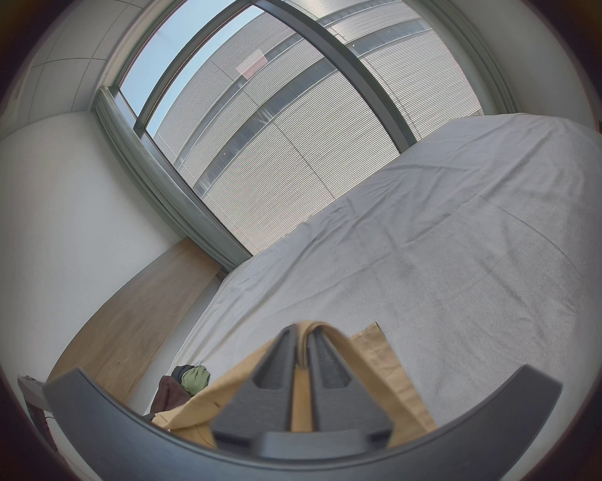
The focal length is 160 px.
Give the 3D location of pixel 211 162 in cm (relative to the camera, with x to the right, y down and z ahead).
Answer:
(-66.1, -57.6, 103.3)

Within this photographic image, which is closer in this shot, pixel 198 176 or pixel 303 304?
pixel 303 304

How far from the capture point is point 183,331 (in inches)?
29.82

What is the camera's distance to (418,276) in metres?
0.221

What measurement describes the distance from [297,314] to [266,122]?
1072mm

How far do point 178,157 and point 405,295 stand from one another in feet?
5.304

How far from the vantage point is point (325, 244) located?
1.774ft

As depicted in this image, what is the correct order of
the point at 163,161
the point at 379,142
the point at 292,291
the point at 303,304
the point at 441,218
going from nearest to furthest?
the point at 441,218 < the point at 303,304 < the point at 292,291 < the point at 379,142 < the point at 163,161

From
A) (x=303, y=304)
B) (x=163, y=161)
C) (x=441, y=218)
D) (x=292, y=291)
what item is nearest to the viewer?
(x=441, y=218)

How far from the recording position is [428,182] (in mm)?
379

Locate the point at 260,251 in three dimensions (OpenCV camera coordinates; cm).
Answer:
(-31.7, 8.4, 124.6)

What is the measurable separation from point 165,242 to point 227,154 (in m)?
0.816

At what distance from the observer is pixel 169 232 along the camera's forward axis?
3.608ft

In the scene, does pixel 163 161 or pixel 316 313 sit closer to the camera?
pixel 316 313

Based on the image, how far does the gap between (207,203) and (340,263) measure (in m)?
1.154

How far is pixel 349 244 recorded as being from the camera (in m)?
0.443

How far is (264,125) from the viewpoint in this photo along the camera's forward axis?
87.8 cm

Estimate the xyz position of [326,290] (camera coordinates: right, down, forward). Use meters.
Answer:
(0.059, 0.112, 0.355)

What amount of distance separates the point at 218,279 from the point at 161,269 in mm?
450

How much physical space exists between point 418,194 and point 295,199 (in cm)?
77.8

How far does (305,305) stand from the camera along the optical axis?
0.360 metres

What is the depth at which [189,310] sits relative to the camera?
0.877 meters

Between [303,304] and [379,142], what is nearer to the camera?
[303,304]
